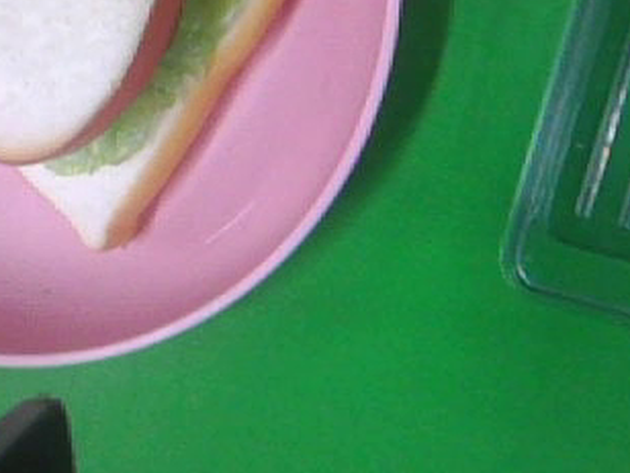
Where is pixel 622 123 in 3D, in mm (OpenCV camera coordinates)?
(80, -29, 261)

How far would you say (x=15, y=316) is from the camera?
291mm

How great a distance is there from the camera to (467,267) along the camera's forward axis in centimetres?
27.8

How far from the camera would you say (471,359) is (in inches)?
11.12

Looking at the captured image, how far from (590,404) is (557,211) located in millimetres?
54

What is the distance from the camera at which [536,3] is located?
0.856ft

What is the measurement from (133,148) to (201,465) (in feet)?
0.327

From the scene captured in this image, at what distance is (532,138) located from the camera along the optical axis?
0.267 meters

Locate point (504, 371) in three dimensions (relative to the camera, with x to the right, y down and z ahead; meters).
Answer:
(0.052, 0.037, 0.281)

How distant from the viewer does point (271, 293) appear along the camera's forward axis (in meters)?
0.292

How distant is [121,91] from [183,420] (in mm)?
107

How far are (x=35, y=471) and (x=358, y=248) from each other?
181 millimetres

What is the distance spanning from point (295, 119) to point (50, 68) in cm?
6.5

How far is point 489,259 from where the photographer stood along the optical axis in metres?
0.276

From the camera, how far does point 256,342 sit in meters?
0.295

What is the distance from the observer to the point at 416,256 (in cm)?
28.1

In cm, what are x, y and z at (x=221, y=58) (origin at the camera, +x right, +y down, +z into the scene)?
(-2.3, -4.5, 25.6)

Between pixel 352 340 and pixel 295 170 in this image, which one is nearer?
pixel 295 170

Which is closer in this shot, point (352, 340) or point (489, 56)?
point (489, 56)

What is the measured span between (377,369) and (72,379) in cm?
9.1
